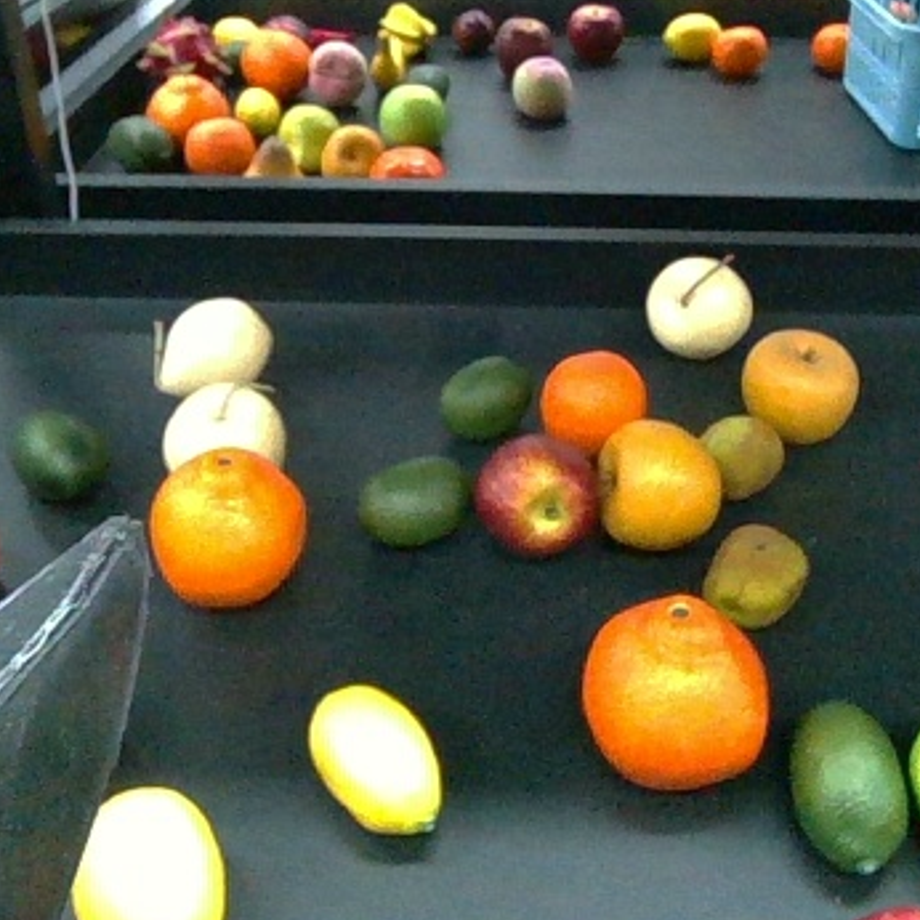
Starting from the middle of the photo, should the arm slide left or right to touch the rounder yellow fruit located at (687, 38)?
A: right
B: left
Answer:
A
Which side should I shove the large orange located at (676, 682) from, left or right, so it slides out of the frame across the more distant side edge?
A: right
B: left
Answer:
A
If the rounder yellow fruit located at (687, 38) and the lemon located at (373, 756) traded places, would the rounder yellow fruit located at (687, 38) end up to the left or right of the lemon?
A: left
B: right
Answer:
A
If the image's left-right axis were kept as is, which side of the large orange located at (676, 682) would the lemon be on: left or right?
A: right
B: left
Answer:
B
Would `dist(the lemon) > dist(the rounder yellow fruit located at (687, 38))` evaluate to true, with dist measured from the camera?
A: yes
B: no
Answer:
B
